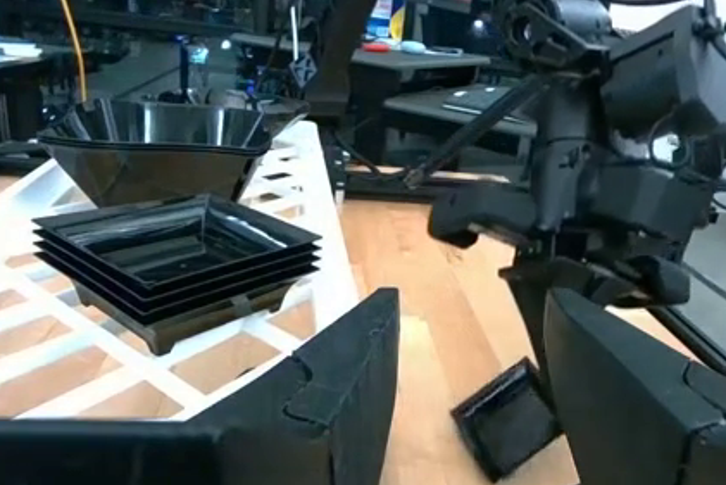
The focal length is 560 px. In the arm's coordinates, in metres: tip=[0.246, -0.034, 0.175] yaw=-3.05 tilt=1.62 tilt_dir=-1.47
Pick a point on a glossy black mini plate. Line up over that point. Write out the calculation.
Glossy black mini plate: at (218, 285)
Spot straight below the gripper: below the picture
Offset right in the picture ≈ -0.066 m
Offset up in the picture ≈ 0.046 m
Picture right, in the arm's axes = (cos(yaw), sin(yaw)) = (cos(-3.05), sin(-3.05)) = (-0.996, -0.091)
Picture up, in the arm's axes = (-sin(yaw), cos(yaw)) = (0.091, -0.996)
Move = offset right * picture right + offset up * picture up = -0.066 * (-0.996, -0.091) + 0.046 * (0.091, -0.996) = (0.070, -0.040) m
Target = tip + move = (0.246, -0.034) + (0.070, -0.040) = (0.316, -0.074) m
Distance to move = sqrt(0.070^2 + (-0.040)^2) = 0.081 m
Lined up to begin with (within 0.02 m)? 0.081 >= 0.02, so no
